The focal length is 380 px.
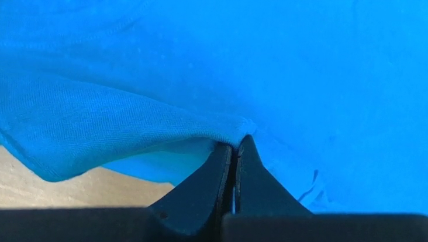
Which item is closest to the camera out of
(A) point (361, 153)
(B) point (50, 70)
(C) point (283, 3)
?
(B) point (50, 70)

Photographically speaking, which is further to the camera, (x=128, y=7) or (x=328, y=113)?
(x=328, y=113)

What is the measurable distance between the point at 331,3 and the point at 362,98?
8.1 cm

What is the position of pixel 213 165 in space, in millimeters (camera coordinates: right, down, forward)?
(0, 12, 110)

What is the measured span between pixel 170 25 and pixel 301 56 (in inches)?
4.00

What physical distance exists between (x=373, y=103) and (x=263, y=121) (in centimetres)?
9.7

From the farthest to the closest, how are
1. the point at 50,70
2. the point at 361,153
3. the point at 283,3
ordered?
1. the point at 361,153
2. the point at 283,3
3. the point at 50,70

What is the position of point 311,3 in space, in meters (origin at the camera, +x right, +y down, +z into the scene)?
(0.076, -0.091, 0.286)

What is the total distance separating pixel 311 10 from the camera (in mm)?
287

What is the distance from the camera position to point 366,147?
0.307 metres

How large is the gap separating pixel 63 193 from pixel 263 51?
173mm

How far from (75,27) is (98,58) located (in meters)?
0.025

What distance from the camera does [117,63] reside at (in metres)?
0.269

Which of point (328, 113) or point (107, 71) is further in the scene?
point (328, 113)

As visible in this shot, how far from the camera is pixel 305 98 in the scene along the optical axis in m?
0.294

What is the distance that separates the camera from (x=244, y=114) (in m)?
0.287

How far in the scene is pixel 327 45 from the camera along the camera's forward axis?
0.292m

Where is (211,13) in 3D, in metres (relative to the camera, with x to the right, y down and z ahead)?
(-0.001, -0.078, 0.275)

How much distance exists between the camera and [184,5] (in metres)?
0.271

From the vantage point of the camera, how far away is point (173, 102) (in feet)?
0.913

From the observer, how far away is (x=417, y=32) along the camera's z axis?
304mm
